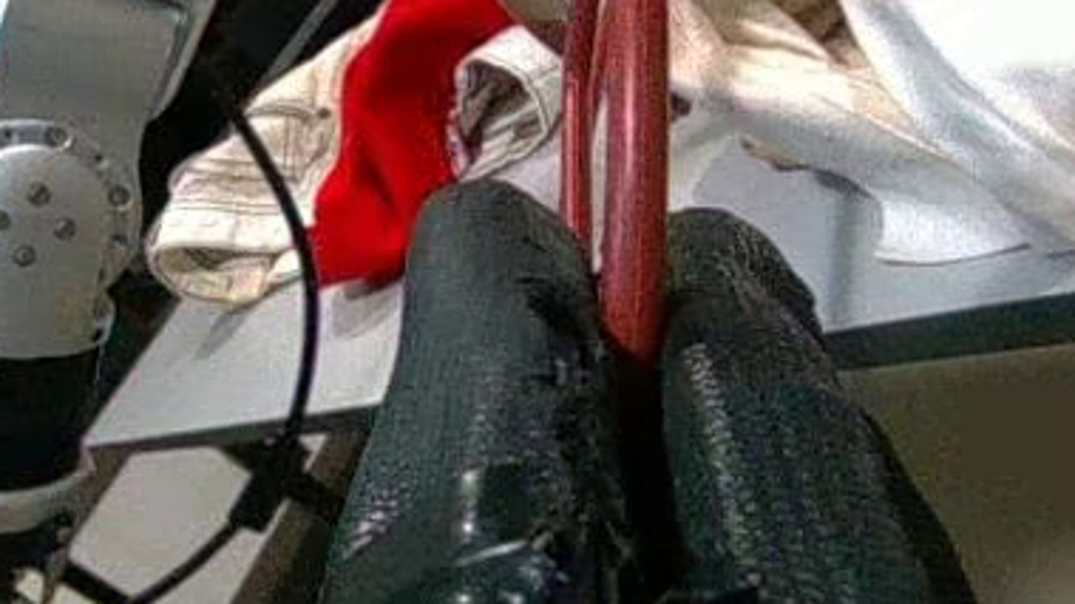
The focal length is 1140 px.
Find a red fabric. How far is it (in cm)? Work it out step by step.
Location: (441, 15)
Edge pixels: (343, 82), (443, 122)
Size in pixels = sqrt((443 - 343)**2 + (122 - 82)**2) = 108 px
Real size ~ 5.7 cm
Depth = focal length * real size / size in pixels = 1140 * 5.7 / 108 = 60.2 cm
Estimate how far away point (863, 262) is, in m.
0.291
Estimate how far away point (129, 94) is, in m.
0.294
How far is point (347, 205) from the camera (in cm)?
58.3
